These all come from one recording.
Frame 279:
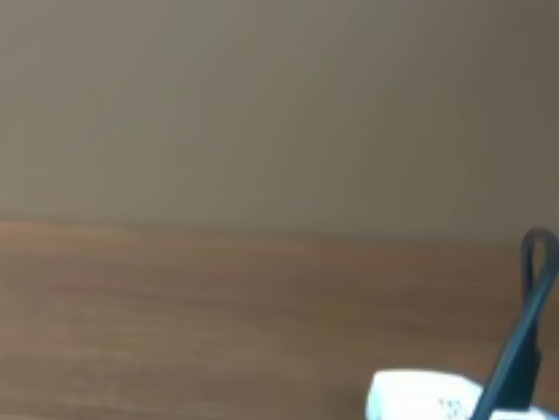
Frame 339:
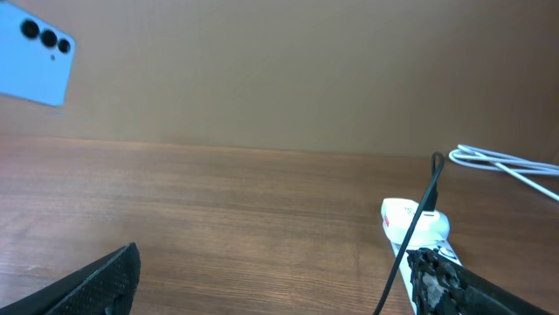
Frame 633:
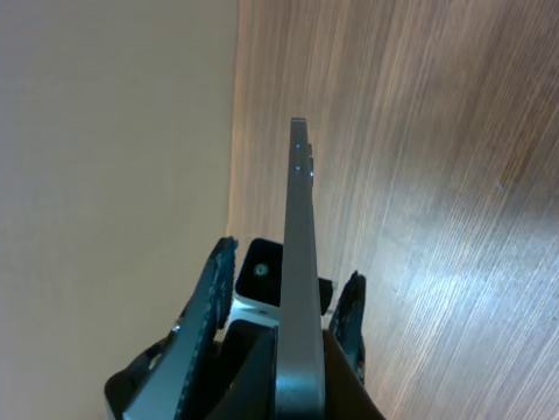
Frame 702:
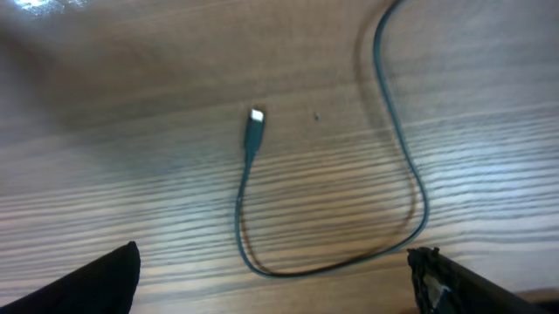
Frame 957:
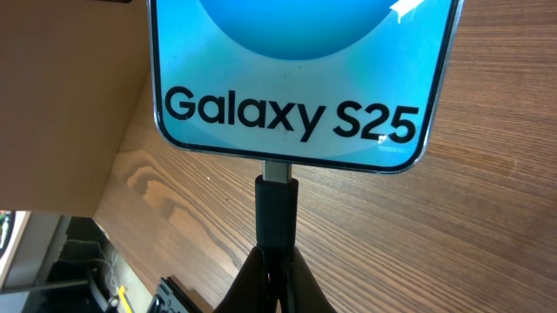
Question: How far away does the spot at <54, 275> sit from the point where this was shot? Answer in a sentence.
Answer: The camera depth at the spot at <54, 275> is 2358 mm.

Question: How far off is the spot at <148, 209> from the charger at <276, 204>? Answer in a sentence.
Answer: The estimated distance from the spot at <148, 209> to the charger at <276, 204> is 626 mm.

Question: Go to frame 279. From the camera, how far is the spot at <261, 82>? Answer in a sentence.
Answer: The spot at <261, 82> sits 611 mm from the camera.

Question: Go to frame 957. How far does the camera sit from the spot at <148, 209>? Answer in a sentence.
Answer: By my estimate, the spot at <148, 209> is 632 mm from the camera.

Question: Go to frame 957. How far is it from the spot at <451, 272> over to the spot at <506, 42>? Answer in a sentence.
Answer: Measured in 3D, the distance from the spot at <451, 272> to the spot at <506, 42> is 251 mm.

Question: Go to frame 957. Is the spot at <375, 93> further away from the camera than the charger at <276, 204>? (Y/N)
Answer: N

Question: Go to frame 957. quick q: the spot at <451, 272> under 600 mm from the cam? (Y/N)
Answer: Y

